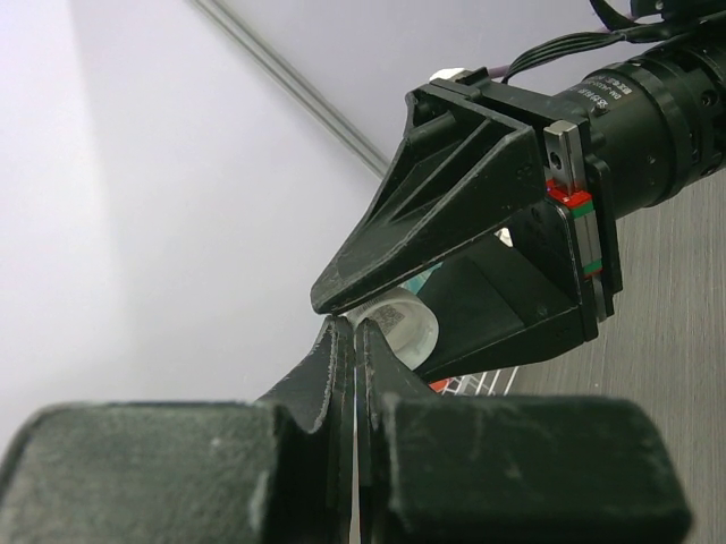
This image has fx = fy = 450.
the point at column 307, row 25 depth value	75.2 cm
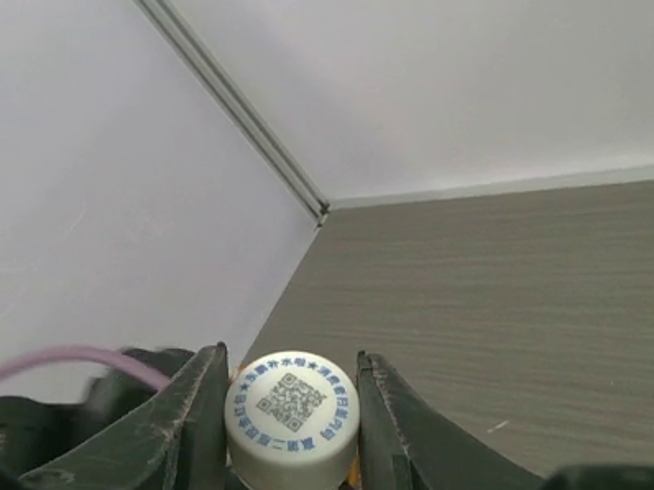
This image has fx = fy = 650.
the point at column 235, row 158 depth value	103.0 cm
